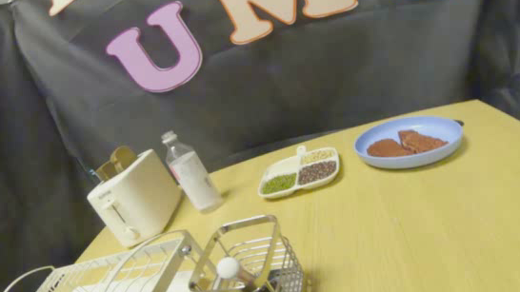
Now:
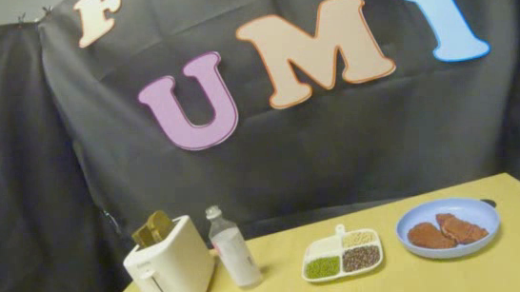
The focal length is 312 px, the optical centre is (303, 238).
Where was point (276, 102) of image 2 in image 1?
[237, 38]
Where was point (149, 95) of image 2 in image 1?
[116, 47]
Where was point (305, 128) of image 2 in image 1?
[268, 63]
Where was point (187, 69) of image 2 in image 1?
[150, 19]
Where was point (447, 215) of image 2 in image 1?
[409, 131]
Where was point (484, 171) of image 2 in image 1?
[454, 98]
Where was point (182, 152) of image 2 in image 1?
[150, 95]
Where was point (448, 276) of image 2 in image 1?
[405, 186]
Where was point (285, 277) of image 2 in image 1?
[244, 197]
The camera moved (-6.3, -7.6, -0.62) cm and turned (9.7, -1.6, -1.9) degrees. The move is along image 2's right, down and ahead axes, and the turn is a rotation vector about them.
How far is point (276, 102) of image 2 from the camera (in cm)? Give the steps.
Same point in image 1: (237, 38)
Lens distortion: too large to triangulate
Depth ~ 75.3 cm
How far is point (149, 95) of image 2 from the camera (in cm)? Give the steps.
Same point in image 1: (116, 47)
Lens distortion: too large to triangulate
Depth ~ 77.7 cm
